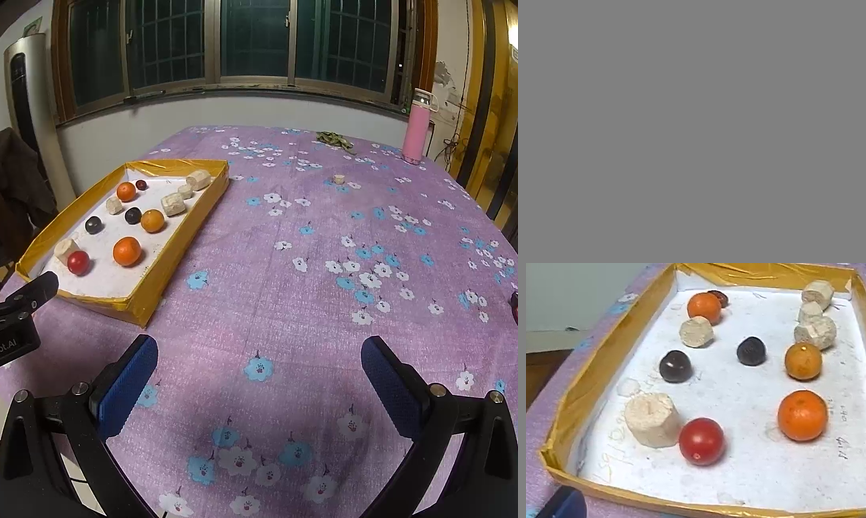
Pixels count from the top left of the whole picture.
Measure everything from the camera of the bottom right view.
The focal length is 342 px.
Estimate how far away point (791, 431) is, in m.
0.218
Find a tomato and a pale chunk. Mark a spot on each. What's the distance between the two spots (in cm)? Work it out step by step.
Tomato: pixel (702, 441), depth ≈ 20.5 cm
Pale chunk: pixel (651, 419), depth ≈ 21.6 cm
Offset across the image ≈ 3.6 cm
Depth offset = 21.6 - 20.5 = 1.1 cm
Straight-line distance = √(offset across the image² + depth offset²) = √(3.6² + 1.1²) = 3.8 cm
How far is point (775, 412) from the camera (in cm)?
25.2
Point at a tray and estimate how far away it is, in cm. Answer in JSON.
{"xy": [731, 510], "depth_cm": 15.4}
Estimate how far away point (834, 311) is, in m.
0.366
